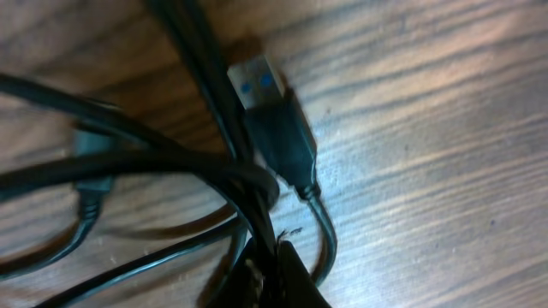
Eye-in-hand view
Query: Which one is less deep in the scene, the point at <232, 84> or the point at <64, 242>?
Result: The point at <232, 84> is the nearer one.
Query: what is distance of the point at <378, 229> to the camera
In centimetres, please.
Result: Maybe 11.9 cm.
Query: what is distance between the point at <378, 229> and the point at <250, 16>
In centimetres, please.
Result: Best guess: 9.7 cm.
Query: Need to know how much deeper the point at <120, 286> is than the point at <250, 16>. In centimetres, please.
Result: It's 4.3 cm deeper.
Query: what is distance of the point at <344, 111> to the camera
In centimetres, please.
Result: Estimated at 9.0 cm.
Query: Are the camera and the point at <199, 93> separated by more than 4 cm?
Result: Yes
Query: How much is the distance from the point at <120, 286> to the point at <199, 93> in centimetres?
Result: Straight line: 9.1 cm.
